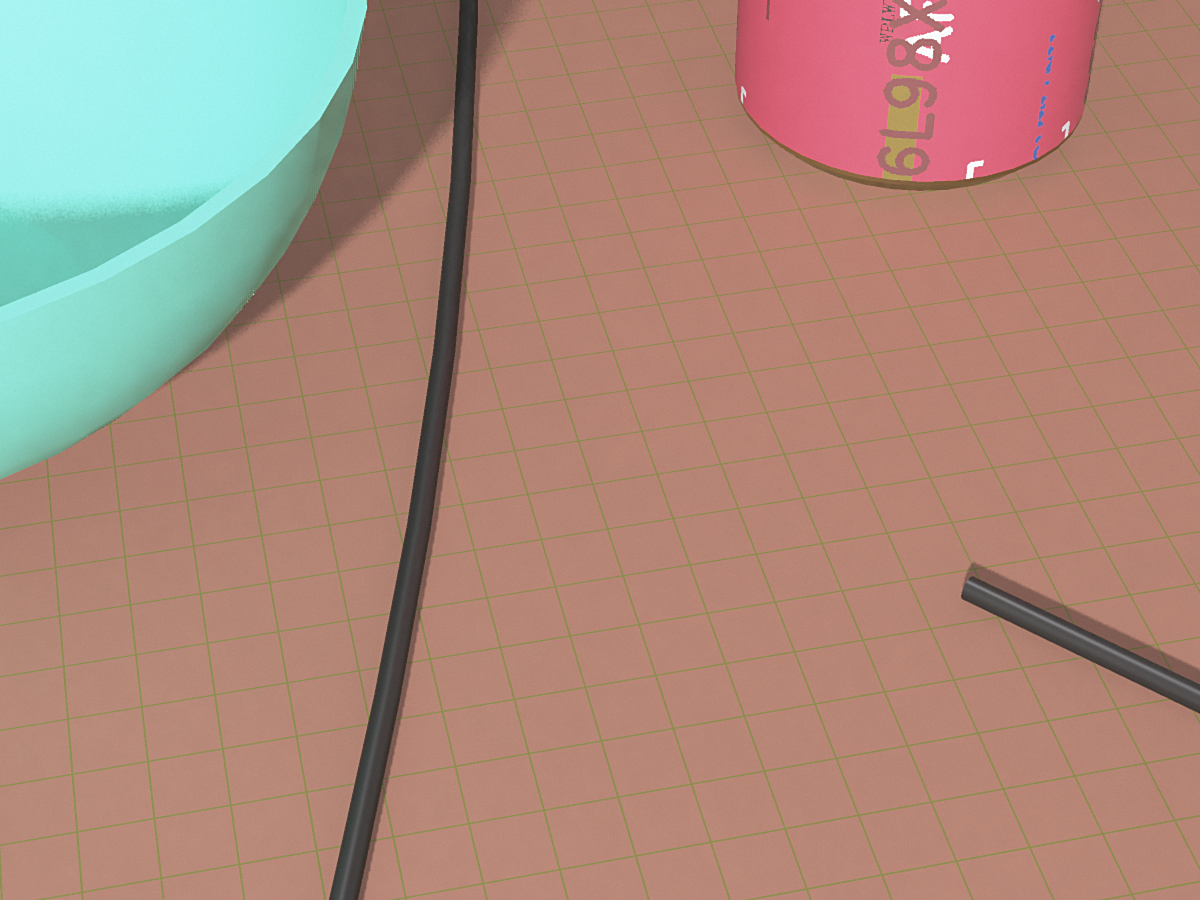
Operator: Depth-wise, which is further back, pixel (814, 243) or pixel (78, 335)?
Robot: pixel (814, 243)
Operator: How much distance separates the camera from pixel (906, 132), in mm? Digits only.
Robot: 422
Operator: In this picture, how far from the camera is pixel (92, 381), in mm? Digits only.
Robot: 330
